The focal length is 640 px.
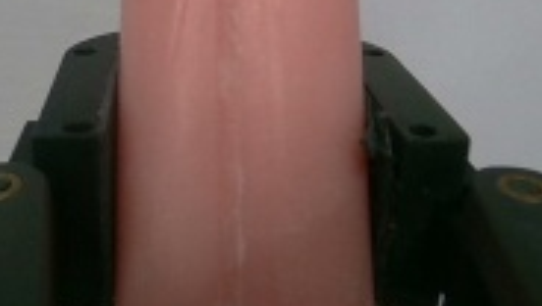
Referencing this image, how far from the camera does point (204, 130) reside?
0.067 m

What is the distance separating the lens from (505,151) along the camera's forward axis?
15.5 cm

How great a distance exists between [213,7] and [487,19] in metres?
0.109

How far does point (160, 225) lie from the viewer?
6.9 centimetres

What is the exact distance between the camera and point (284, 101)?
6.8cm

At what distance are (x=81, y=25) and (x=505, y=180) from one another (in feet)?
0.321

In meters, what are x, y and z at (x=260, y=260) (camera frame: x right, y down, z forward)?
(-0.001, 0.011, 0.065)

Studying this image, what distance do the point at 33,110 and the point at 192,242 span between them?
0.083 m

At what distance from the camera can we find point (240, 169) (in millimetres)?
67

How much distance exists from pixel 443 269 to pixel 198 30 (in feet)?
0.139

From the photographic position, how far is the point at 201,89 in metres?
0.067

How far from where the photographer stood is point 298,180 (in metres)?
0.068

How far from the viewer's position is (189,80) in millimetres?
68

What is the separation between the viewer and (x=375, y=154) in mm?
80

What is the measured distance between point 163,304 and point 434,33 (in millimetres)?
110

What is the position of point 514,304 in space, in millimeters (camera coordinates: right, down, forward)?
(22, 14, 65)

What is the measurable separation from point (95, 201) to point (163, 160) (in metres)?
0.012

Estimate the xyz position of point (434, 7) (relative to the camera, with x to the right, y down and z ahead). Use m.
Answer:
(0.038, -0.035, 0.156)
